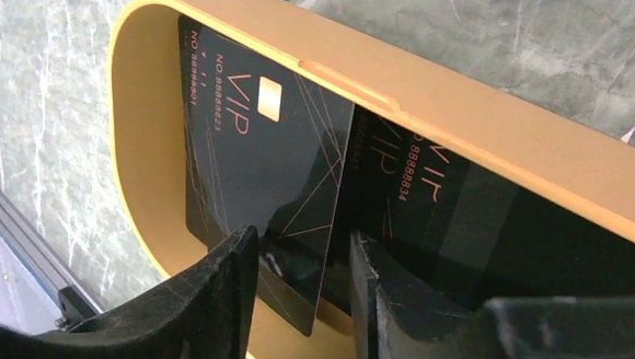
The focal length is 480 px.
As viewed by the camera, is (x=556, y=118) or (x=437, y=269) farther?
(x=437, y=269)

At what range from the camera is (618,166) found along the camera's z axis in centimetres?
8.5

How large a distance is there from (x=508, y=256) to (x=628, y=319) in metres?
0.09

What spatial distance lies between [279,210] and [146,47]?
0.07 m

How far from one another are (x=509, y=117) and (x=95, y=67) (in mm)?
234

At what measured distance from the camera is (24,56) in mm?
324

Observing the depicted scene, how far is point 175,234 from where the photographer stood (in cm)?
18.7

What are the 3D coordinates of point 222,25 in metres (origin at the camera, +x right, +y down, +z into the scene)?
(-0.022, -0.036, 0.112)

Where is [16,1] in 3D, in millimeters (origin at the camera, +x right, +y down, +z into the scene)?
(-192, -114, 303)

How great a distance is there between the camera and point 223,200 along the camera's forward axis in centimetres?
16.4

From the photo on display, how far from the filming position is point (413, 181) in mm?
132

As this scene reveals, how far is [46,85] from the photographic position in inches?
12.40

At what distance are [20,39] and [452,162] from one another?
1.052ft

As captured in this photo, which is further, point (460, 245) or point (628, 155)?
point (460, 245)

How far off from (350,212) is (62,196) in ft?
0.97

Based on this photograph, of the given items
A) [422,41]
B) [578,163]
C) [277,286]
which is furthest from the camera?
[277,286]

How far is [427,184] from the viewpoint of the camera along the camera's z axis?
0.13 m

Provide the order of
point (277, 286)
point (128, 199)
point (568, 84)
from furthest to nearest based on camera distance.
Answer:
point (128, 199)
point (277, 286)
point (568, 84)

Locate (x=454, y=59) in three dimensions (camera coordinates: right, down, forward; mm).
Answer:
(36, -31, 123)

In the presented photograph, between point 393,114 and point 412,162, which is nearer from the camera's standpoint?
point 393,114

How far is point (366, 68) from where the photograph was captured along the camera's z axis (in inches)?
4.12

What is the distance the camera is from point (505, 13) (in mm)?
111

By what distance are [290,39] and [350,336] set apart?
103 millimetres
